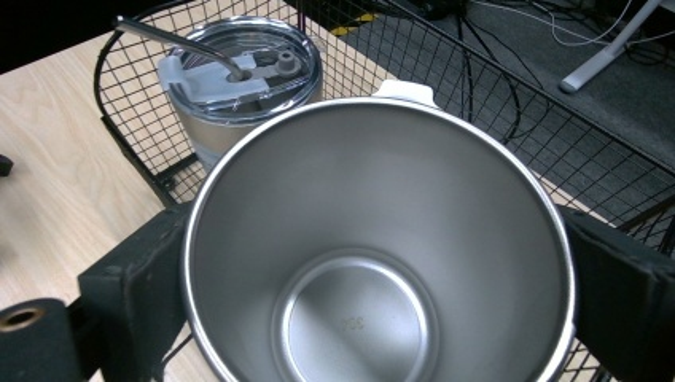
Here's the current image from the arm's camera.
| the empty steel cup near (374,263) z-depth | 11.6cm |
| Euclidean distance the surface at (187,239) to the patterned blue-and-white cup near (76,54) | can't see any patterned blue-and-white cup |
| the surface at (602,89) depth from viewpoint | 144.5cm |
